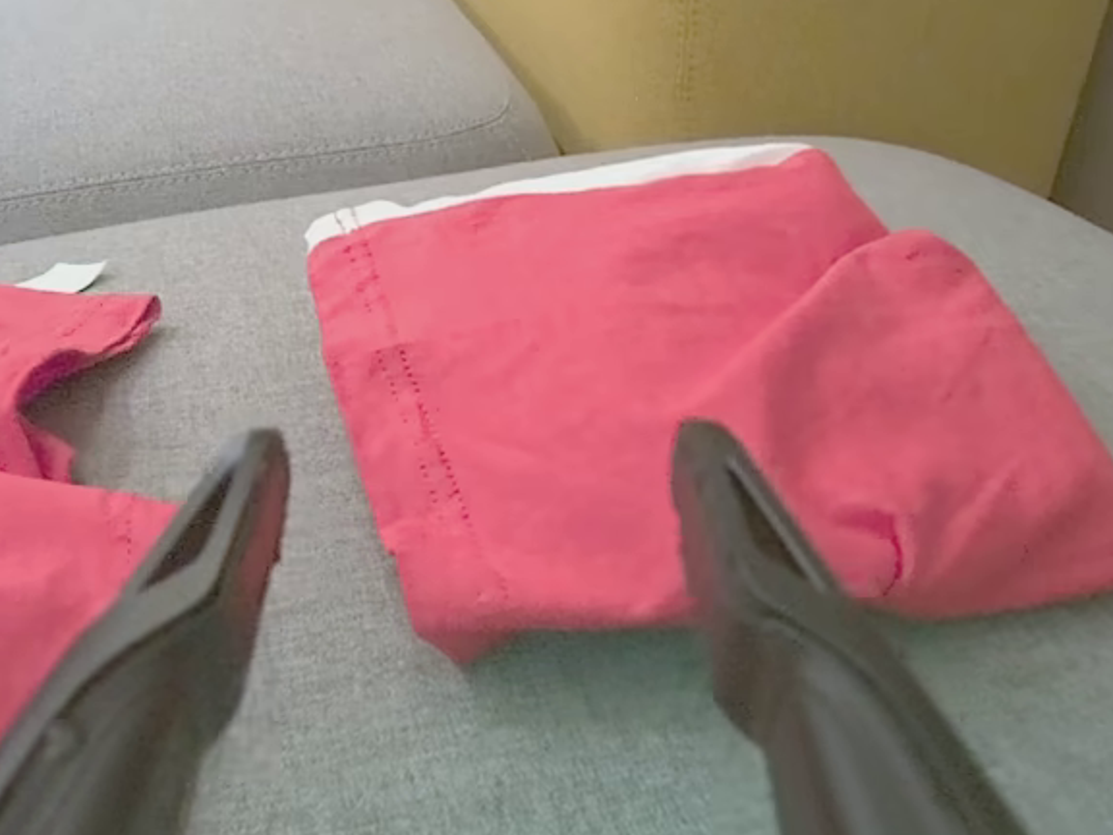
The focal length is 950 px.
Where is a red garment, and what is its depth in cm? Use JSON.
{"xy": [555, 316], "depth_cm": 22.1}
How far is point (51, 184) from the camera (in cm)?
53.0
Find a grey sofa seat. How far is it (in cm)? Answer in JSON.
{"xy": [178, 45], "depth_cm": 61.8}
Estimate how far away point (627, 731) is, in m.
0.173
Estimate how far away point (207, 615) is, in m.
0.084
